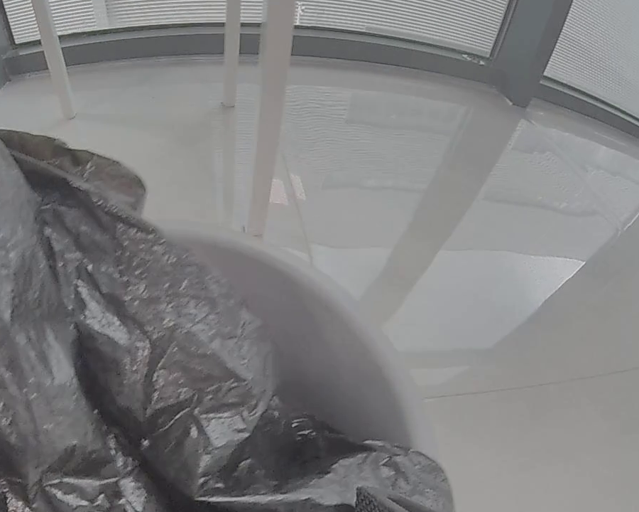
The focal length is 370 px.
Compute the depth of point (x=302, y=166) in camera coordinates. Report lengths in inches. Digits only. 25.1
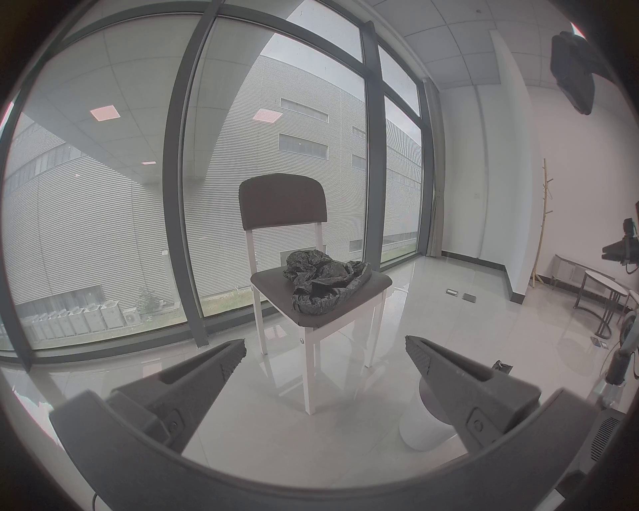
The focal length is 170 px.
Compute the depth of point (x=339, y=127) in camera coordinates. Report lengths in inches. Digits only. 46.5
